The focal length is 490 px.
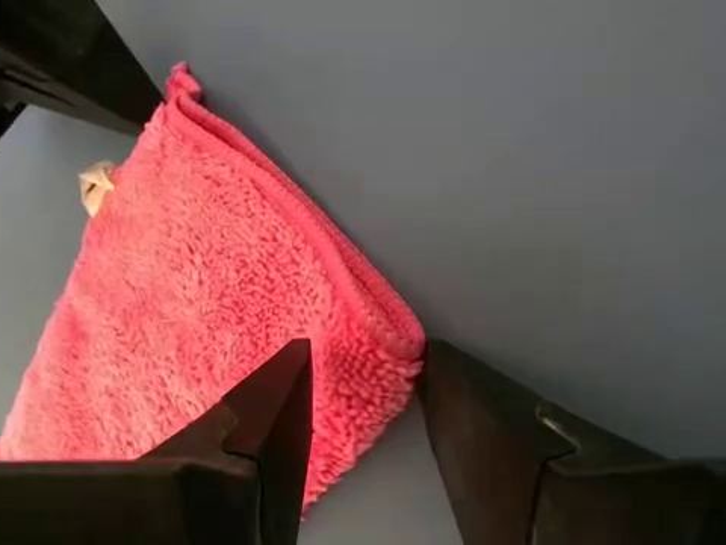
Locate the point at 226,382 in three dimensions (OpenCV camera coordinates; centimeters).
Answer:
(-3.8, 3.0, 13.2)

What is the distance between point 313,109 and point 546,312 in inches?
2.93

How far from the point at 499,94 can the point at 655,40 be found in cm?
2.5

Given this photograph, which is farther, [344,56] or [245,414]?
[344,56]

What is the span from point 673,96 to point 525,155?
23mm

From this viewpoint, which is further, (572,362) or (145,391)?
(145,391)

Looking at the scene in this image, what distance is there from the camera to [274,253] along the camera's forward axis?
12.4 cm

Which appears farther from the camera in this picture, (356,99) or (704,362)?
(356,99)

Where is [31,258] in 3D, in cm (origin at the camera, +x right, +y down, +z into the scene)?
(-17.0, -0.7, 23.4)

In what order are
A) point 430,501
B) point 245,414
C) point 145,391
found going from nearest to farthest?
1. point 245,414
2. point 430,501
3. point 145,391

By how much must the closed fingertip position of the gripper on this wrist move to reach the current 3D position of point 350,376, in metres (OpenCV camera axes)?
(-0.003, 0.002, -0.002)

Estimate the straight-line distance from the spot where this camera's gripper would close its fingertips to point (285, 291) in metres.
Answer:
0.028

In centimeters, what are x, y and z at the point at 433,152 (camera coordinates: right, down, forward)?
(1.4, -2.5, 10.2)

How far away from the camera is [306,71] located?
12.6 centimetres

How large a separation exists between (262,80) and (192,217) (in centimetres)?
4.4

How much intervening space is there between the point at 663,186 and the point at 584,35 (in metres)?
0.029

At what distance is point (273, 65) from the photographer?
13.4 cm

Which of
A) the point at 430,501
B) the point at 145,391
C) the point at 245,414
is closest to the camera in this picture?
the point at 245,414

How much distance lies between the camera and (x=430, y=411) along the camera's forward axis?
97 millimetres

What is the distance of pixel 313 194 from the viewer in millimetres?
123

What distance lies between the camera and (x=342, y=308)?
10.9 cm

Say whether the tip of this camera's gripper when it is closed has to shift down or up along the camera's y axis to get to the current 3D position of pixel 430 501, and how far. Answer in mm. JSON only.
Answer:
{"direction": "down", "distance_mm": 26}

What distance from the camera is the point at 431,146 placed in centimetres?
10.2

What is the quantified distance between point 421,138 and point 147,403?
11.7 centimetres

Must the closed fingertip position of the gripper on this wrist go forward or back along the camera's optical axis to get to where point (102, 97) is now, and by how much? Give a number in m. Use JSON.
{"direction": "forward", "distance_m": 0.034}

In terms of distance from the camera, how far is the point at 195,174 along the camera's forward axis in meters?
0.141

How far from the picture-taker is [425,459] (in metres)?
0.101
